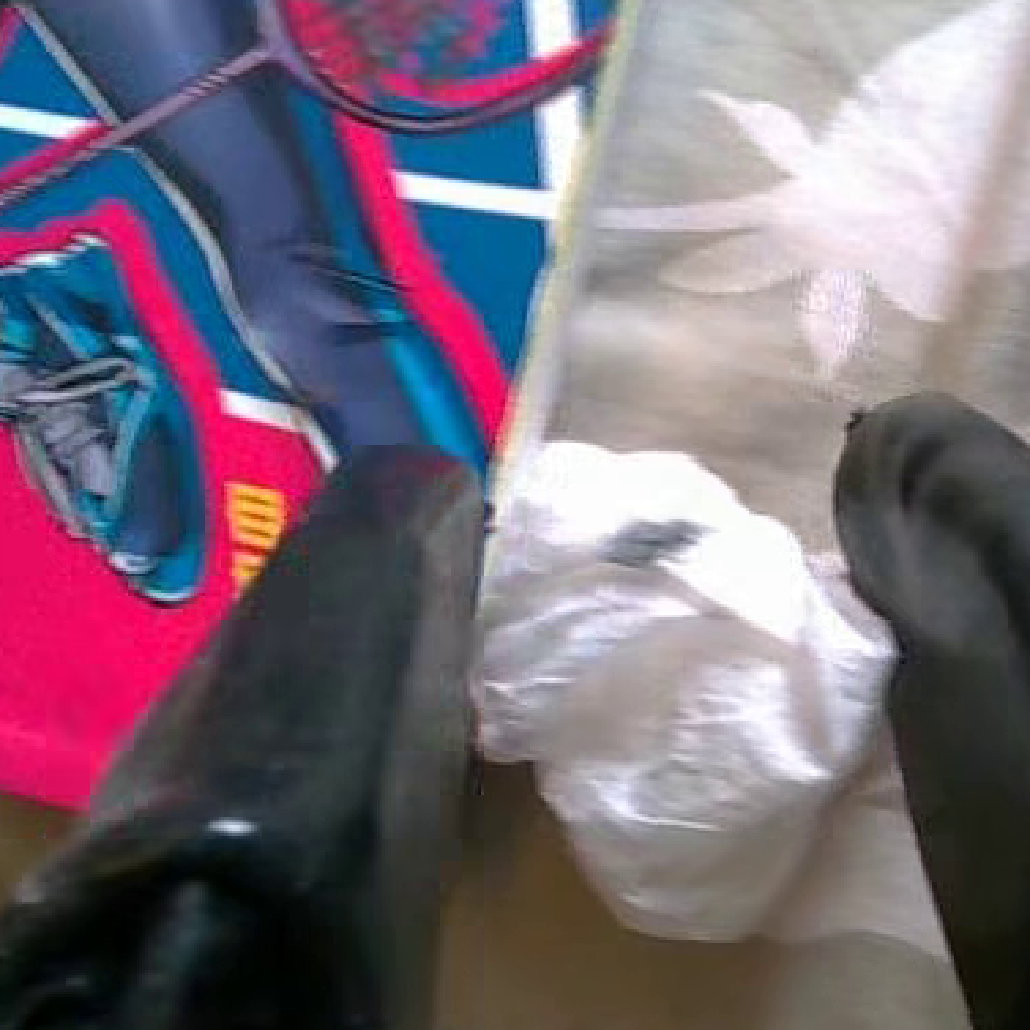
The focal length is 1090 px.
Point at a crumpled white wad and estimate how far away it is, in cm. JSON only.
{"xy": [676, 678], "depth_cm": 9.7}
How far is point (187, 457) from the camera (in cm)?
11.8
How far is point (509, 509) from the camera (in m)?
0.112
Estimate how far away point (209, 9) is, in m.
0.119
